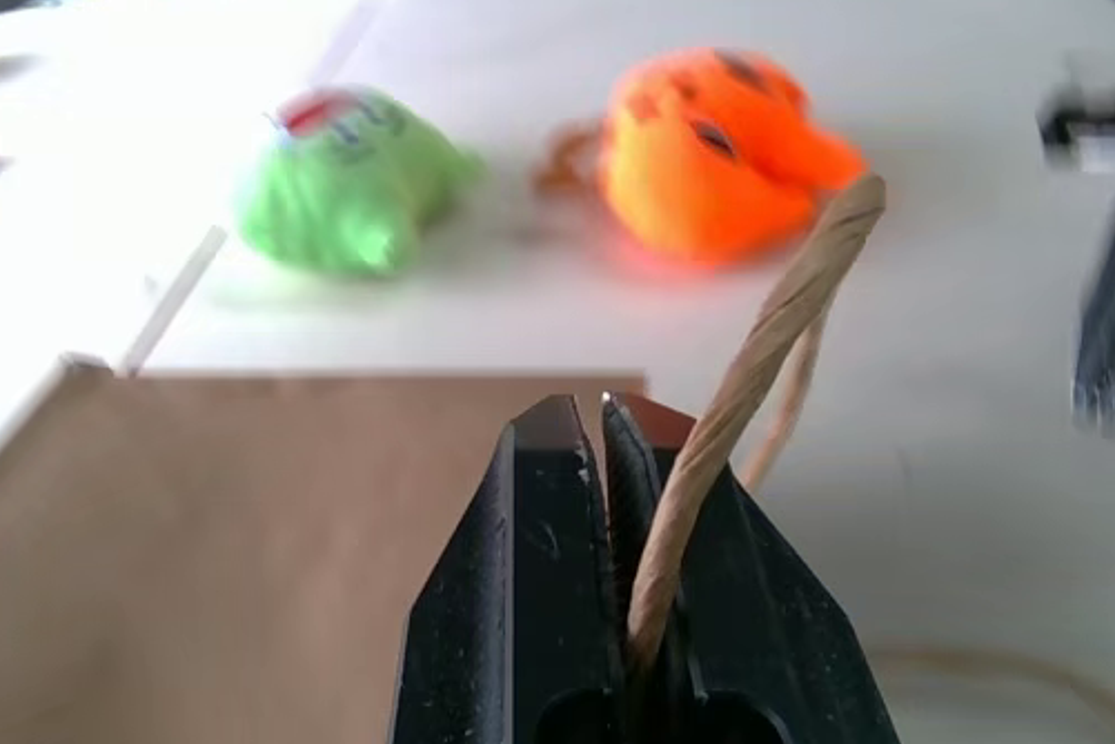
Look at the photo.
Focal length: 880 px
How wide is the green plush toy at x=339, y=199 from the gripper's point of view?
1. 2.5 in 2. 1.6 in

1

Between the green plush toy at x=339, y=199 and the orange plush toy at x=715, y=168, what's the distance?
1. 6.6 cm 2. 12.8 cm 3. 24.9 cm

2

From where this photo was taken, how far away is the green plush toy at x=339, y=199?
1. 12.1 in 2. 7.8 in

1

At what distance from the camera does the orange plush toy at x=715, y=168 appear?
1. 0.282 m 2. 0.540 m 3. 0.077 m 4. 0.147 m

1

